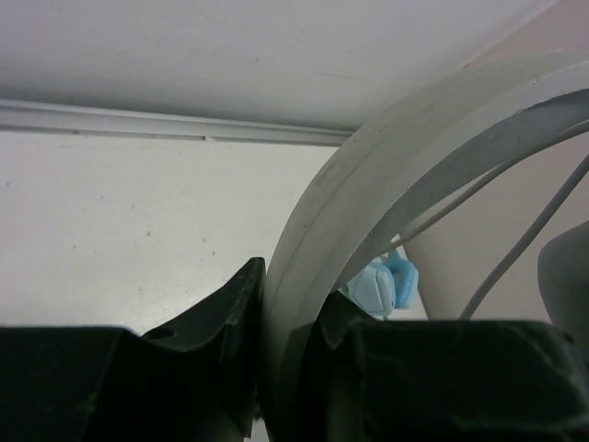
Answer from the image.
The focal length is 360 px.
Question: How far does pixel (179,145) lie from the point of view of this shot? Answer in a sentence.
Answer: Pixel (179,145) is at a depth of 61.2 cm.

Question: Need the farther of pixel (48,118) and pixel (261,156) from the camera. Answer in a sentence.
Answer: Between pixel (261,156) and pixel (48,118), the one that lies farther from the camera is pixel (261,156).

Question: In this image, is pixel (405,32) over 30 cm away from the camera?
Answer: yes

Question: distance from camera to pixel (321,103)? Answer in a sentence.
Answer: Pixel (321,103) has a depth from the camera of 79.6 cm.

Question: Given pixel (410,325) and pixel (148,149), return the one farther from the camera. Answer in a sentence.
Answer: Measured from the camera, the farther of pixel (410,325) and pixel (148,149) is pixel (148,149).

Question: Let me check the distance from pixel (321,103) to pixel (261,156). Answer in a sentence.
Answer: From pixel (321,103) to pixel (261,156) it is 19.7 cm.

